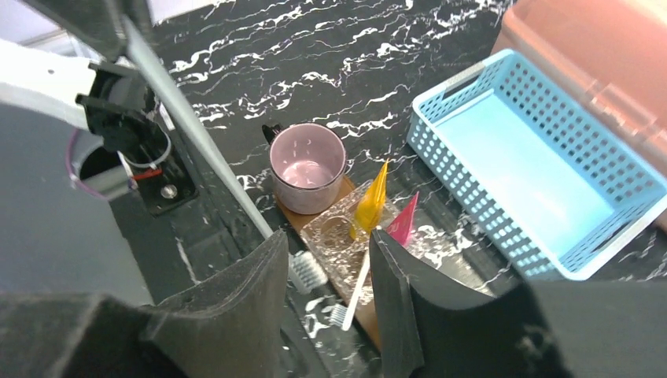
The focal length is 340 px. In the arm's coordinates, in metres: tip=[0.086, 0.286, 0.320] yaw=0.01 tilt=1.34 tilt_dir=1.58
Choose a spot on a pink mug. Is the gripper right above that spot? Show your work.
Pink mug: pixel (307, 153)
Where the gripper would land: (327, 318)
Gap right in the image: about -0.027 m
Gap up in the image: about 0.199 m
Image right, in the arm's axes = (cos(yaw), sin(yaw)) = (cos(0.01), sin(0.01)) = (1.000, 0.010)
Image up, in the arm's axes = (-sin(yaw), cos(yaw)) = (-0.010, 1.000)
Move = gap right * image right + gap up * image up = -0.027 * (1.000, 0.010) + 0.199 * (-0.010, 1.000) = (-0.029, 0.199) m
Target = tip + move = (0.086, 0.286) + (-0.029, 0.199) = (0.057, 0.485) m
Length of the move = sqrt((-0.029)^2 + 0.199^2) = 0.201 m
Lined up (within 0.02 m)? 0.201 >= 0.02, so no
